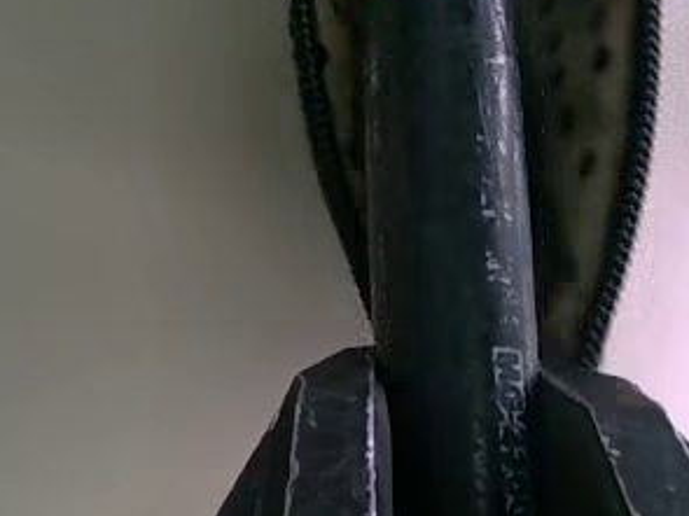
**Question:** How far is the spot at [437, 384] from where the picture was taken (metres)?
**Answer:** Close to 0.088 m.

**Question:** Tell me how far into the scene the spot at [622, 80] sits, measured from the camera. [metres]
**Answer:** I'd say 0.121 m.

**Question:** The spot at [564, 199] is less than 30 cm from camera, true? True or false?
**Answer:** true

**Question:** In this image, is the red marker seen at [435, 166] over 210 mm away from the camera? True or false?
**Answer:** false

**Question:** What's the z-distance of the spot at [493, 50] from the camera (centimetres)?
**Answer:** That's 10.5 cm.

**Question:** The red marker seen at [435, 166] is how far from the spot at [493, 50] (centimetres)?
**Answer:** ~1.7 cm

